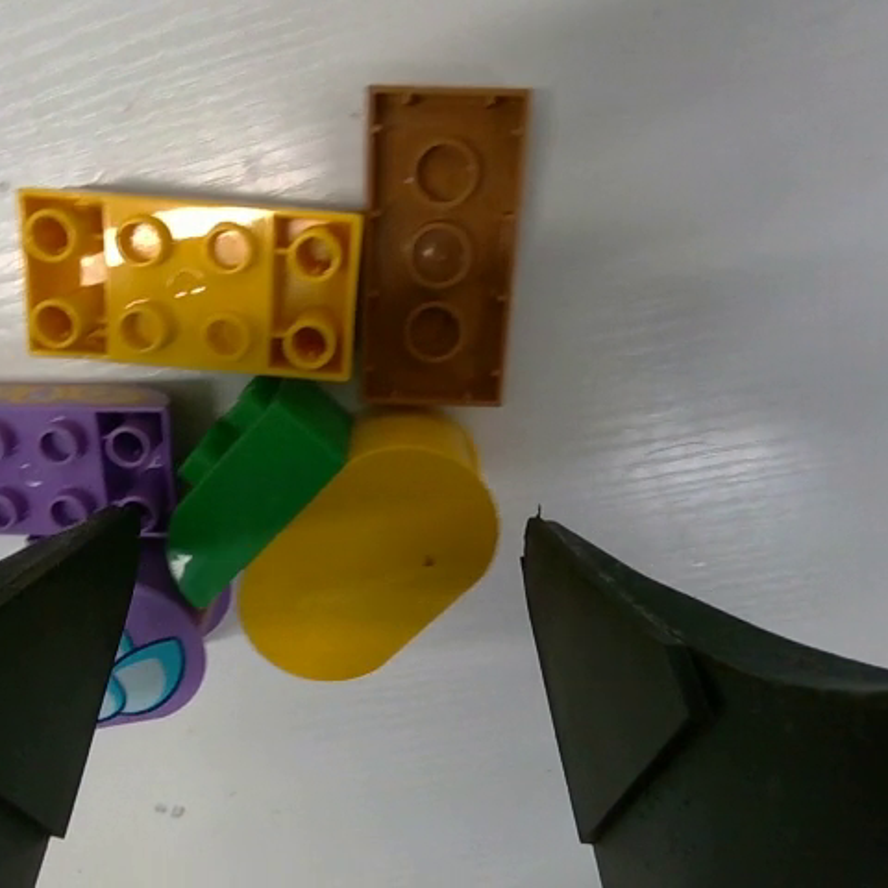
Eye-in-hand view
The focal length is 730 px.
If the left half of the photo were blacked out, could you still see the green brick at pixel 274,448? no
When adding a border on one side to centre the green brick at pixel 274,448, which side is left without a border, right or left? right
